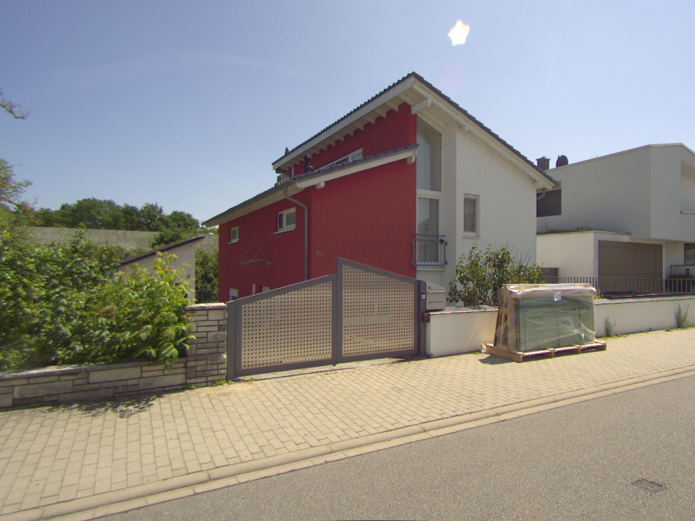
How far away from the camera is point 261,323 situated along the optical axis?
19.4ft

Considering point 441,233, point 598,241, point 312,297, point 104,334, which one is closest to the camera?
point 104,334

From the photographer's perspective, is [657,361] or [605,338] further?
[605,338]

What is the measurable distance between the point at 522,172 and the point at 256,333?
37.5 feet

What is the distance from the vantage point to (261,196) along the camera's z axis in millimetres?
13028

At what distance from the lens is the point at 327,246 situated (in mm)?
11118

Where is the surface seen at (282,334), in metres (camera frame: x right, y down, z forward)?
(-0.89, 0.99, 6.05)

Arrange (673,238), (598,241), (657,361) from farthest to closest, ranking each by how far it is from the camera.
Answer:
(673,238) > (598,241) > (657,361)

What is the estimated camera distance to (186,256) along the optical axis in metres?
23.7

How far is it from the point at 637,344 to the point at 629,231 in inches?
513

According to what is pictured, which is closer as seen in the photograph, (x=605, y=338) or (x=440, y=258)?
(x=605, y=338)

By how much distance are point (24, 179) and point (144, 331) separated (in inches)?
150

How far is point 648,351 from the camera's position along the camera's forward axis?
7490mm

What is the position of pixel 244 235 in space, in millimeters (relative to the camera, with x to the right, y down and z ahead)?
(-3828, -923, 16324)

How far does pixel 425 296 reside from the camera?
7.21 metres

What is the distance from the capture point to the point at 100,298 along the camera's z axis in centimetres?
586

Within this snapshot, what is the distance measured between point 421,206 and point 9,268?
1004cm

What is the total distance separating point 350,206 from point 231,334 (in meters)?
6.40

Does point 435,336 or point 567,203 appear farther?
point 567,203

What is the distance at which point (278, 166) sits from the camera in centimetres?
2164

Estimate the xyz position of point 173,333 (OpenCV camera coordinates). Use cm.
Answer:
(-214, 87, 545)

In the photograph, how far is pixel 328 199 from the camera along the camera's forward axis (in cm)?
1117

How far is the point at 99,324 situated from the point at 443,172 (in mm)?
10050
